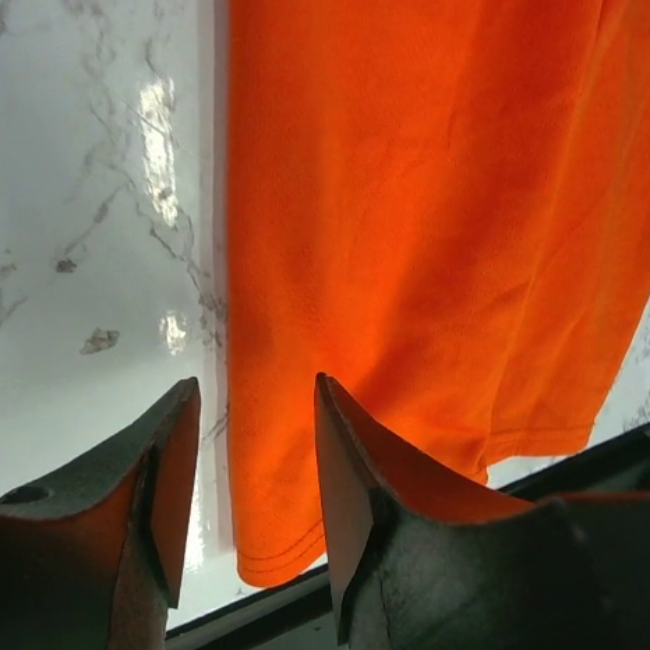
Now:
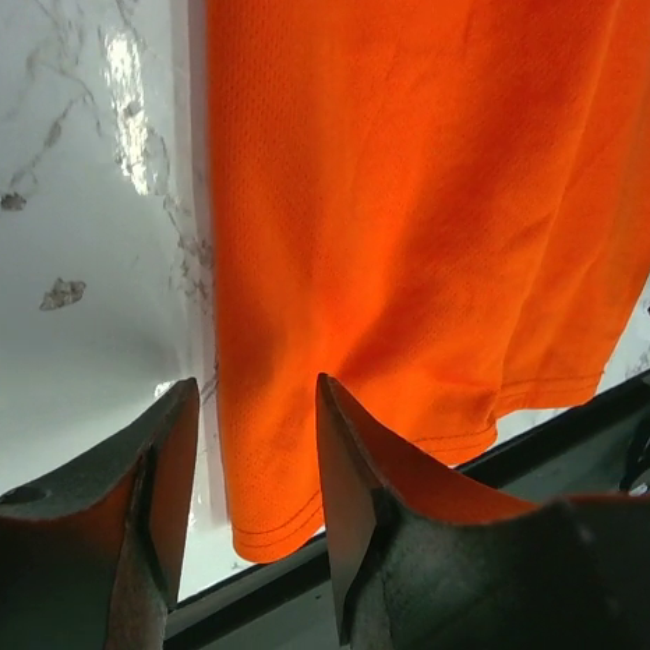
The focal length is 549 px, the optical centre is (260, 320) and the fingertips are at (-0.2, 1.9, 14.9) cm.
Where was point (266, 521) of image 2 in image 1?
[268, 548]
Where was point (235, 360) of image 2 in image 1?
[244, 398]
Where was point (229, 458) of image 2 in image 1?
[236, 488]
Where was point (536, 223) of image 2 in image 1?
[514, 289]
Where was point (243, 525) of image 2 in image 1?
[247, 550]
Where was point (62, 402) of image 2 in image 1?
[92, 432]
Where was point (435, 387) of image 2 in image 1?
[427, 431]
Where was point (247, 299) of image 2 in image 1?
[256, 349]
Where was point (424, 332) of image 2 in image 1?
[416, 382]
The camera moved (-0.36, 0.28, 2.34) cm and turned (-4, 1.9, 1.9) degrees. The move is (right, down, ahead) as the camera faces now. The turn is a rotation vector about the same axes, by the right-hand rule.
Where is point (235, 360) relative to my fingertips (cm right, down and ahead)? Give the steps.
Same point in image 1: (244, 398)
Lens distortion: small
With the camera's turn undone = (244, 398) rotated by (4, -1.9, -1.9) degrees = (228, 360)
Disparity in x = 228 - 235 = -7 px, too small to triangulate
Estimated depth ≈ 15.1 cm
Right of the camera = (x - centre x) * depth / focal length = (235 - 260) * 15.1 / 549 = -0.7 cm
Down from the camera = (y - centre y) * depth / focal length = (360 - 320) * 15.1 / 549 = 1.1 cm
From the fingertips = (right, down, depth) - fingertips = (-0.7, 1.1, 15.1) - (-0.2, 1.9, 14.9) = (-0.5, -0.8, 0.2) cm
If I closed now, would that point be between the fingertips? maybe
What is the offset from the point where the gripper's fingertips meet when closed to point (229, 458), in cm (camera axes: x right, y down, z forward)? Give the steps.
Same point in image 1: (236, 488)
Lens distortion: small, but the point shifts too little to triangulate reliably
Estimated depth ≈ 16.7 cm
Right of the camera = (x - centre x) * depth / focal length = (229 - 260) * 16.7 / 549 = -0.9 cm
Down from the camera = (y - centre y) * depth / focal length = (458 - 320) * 16.7 / 549 = 4.2 cm
From the fingertips = (right, down, depth) - fingertips = (-0.9, 4.2, 16.7) - (-0.2, 1.9, 14.9) = (-0.7, 2.3, 1.8) cm
If I closed now, would that point be between the fingertips? no
